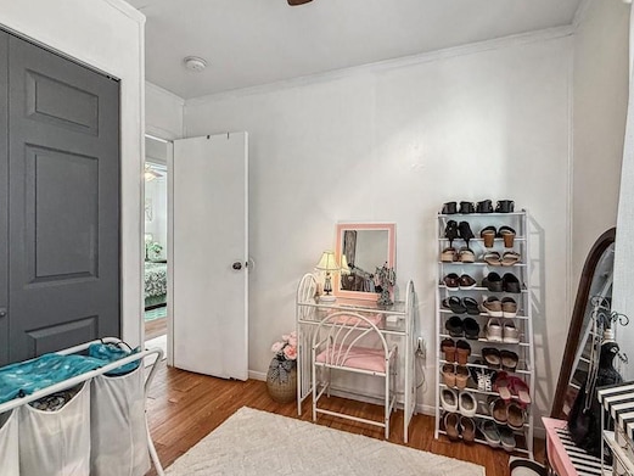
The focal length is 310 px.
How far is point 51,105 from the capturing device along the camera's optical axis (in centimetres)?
151

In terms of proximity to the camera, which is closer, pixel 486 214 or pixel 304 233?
pixel 486 214

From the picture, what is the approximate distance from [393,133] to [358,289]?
1.18 meters

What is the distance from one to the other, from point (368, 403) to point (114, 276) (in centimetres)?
191

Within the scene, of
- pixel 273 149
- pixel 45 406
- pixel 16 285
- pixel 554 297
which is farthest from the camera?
pixel 273 149

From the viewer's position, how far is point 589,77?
61.6 inches

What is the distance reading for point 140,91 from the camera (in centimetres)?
190

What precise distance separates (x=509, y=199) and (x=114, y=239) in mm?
2391

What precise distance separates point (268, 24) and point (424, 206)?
152 cm

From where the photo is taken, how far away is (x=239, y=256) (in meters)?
2.63

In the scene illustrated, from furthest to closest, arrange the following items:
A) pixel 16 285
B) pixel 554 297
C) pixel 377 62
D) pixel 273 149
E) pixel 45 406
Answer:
1. pixel 273 149
2. pixel 377 62
3. pixel 554 297
4. pixel 16 285
5. pixel 45 406

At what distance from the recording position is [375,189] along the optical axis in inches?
89.9

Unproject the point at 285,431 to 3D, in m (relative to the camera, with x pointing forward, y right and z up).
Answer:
(1.96, -0.20, -1.25)

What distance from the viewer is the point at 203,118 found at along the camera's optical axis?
292cm

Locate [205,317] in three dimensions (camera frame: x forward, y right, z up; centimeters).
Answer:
(277, -99, -71)

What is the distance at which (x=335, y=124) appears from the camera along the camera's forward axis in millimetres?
2413

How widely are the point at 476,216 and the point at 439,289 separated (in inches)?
21.2

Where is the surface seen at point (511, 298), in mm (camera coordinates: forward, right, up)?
(1803, 1192, -372)

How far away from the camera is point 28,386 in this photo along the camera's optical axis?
3.59ft

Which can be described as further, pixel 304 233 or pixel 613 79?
pixel 304 233

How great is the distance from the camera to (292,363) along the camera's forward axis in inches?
93.0

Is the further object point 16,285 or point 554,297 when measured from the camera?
point 554,297

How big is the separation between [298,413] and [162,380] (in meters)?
1.31
